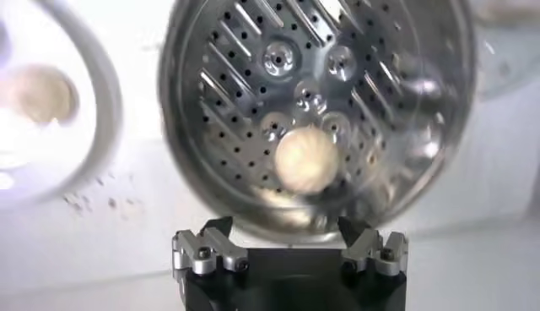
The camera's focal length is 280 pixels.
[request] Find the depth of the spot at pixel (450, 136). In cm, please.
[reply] 28.7 centimeters
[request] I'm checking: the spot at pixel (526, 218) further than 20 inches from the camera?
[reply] yes
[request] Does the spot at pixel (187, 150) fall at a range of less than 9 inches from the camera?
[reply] no
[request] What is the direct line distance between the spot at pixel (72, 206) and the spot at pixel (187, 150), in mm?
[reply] 323 millimeters
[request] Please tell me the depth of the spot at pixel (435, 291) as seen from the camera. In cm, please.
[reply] 44.9 centimeters
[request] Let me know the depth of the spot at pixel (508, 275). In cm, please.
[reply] 47.2 centimeters
